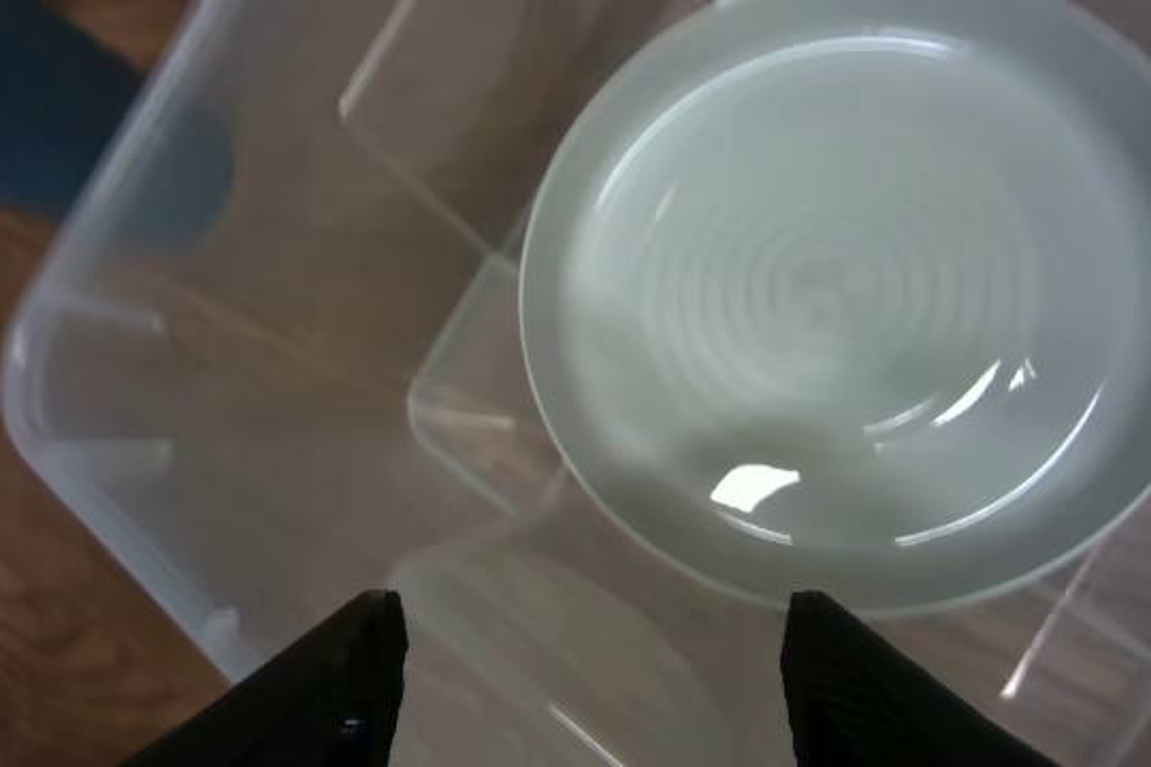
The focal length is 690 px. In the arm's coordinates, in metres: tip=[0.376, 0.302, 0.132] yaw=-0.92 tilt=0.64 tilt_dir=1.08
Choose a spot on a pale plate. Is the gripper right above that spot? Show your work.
Pale plate: pixel (877, 278)
Spot straight below the gripper: (708, 548)
Gap right in the image ≈ 0.055 m
Gap up in the image ≈ 0.086 m
Image right, in the arm's axes = (cos(yaw), sin(yaw)) = (cos(-0.92), sin(-0.92)) = (0.606, -0.796)
Image up, in the arm's axes = (-sin(yaw), cos(yaw)) = (0.796, 0.606)
Move = gap right × image right + gap up × image up = 0.055 × (0.606, -0.796) + 0.086 × (0.796, 0.606) = (0.102, 0.008) m
New position = tip + move = (0.376, 0.302) + (0.102, 0.008) = (0.478, 0.310) m
Distance to move = √(0.102² + 0.008²) = 0.102 m
Lined up (within 0.02 m)? 0.102 ≥ 0.02, so no
